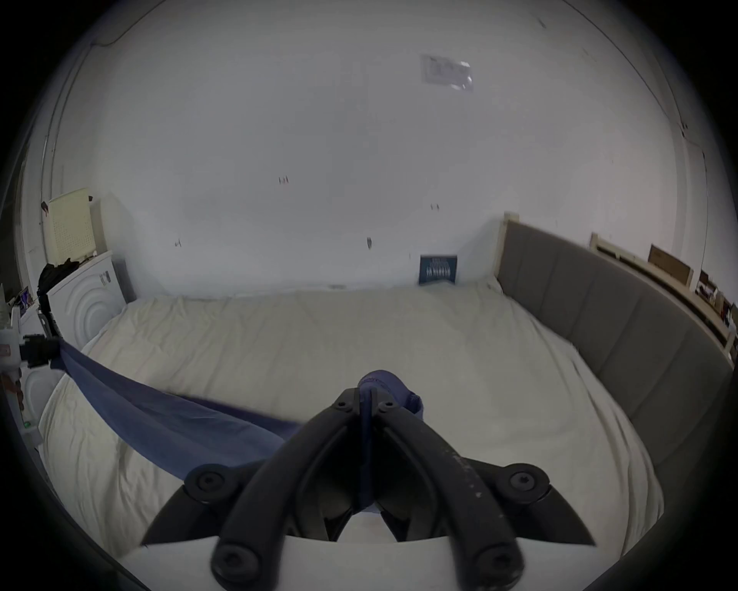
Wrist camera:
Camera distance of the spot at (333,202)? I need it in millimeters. 799
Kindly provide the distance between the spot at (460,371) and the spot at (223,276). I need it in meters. 1.054
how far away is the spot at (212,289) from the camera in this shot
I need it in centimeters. 92.7
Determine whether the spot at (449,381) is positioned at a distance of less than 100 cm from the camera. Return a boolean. true
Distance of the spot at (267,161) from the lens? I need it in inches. 27.6
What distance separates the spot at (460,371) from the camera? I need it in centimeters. 45.5
